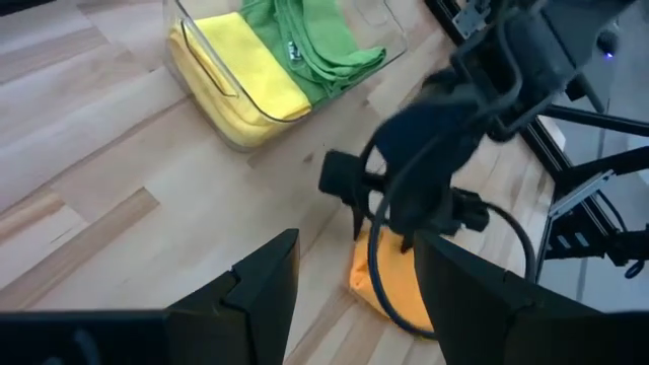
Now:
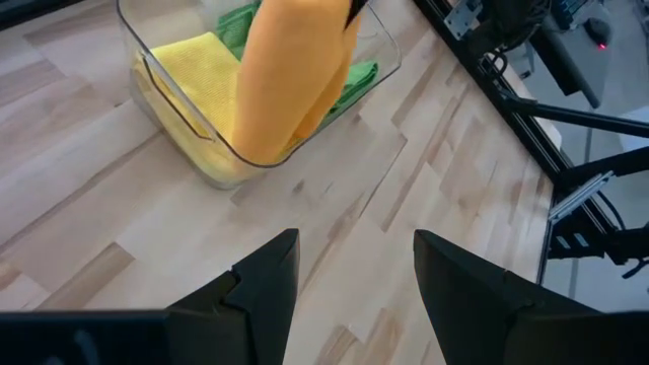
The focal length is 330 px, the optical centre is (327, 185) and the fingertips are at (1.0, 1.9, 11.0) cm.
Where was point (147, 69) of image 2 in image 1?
[184, 36]
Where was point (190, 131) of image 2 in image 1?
[216, 92]
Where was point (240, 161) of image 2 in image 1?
[261, 115]
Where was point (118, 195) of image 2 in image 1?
[149, 146]
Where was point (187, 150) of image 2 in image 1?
[210, 113]
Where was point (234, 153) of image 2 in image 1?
[256, 107]
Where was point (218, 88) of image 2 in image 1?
[241, 61]
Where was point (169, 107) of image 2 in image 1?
[200, 71]
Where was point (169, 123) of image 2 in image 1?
[197, 88]
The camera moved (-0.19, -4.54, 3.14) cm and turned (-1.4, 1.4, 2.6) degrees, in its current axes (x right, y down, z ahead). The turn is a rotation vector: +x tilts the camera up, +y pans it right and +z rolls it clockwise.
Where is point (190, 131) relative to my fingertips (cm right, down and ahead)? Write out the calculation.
Same point in image 1: (216, 92)
Lens distortion: small
Without the rotation = (216, 92) rotated by (1.4, -1.4, -2.6) degrees = (202, 88)
Disparity in y = 88 - 131 = -43 px
Pixels from centre = 88 - 185 = -97 px
Depth = (focal length × move down - pixels from centre × move ahead) / disparity = (330 × (-4.54) - (-97) × 3.14) / (-43) = (-1498.2 - (-304.58)) / (-43) = -1193.62 / (-43) = 27.8 cm
Right of the camera = (x - centre x) × depth / focal length = (190 - 327) × 27.8 / 330 = -11.5 cm
Down from the camera = (y - centre y) × depth / focal length = (131 - 185) × 27.8 / 330 = -4.5 cm
Offset = (right, down, depth) - fingertips = (-11.5, -4.5, 27.8) - (1.0, 1.9, 11.0) = (-12.5, -6.4, 16.8) cm
Between the fingers? no
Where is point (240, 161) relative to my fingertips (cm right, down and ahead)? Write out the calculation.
Same point in image 1: (261, 115)
Lens distortion: small
Without the rotation = (261, 115) rotated by (1.4, -1.4, -2.6) degrees = (249, 109)
Disparity in y = 109 - 161 = -52 px
Pixels from centre = 109 - 185 = -76 px
Depth = (focal length × move down - pixels from centre × move ahead) / disparity = (330 × (-4.54) - (-76) × 3.14) / (-52) = (-1498.2 - (-238.64)) / (-52) = -1259.56 / (-52) = 24.2 cm
Right of the camera = (x - centre x) × depth / focal length = (240 - 327) × 24.2 / 330 = -6.4 cm
Down from the camera = (y - centre y) × depth / focal length = (161 - 185) × 24.2 / 330 = -1.8 cm
Offset = (right, down, depth) - fingertips = (-6.4, -1.8, 24.2) - (1.0, 1.9, 11.0) = (-7.4, -3.7, 13.2) cm
Between the fingers? no
